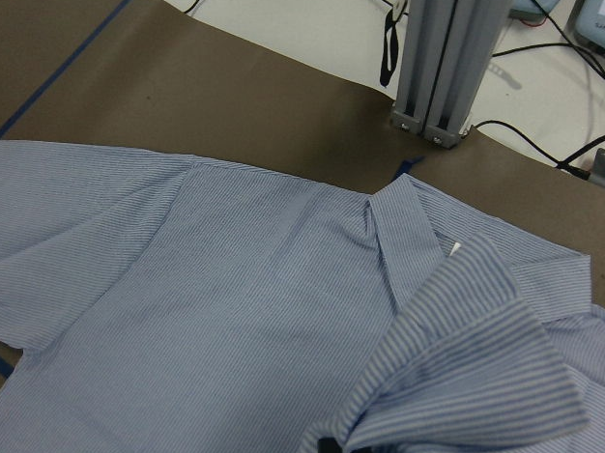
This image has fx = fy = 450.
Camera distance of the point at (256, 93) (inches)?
I'd estimate 18.4 in.
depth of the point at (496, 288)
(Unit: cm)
About 14.6 cm from the camera.
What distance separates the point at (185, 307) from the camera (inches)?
15.1 in or so.
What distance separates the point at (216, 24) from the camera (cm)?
That's 65.3 cm.
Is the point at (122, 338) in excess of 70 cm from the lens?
No
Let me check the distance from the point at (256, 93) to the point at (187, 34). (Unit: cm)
Approximately 12.3 cm.
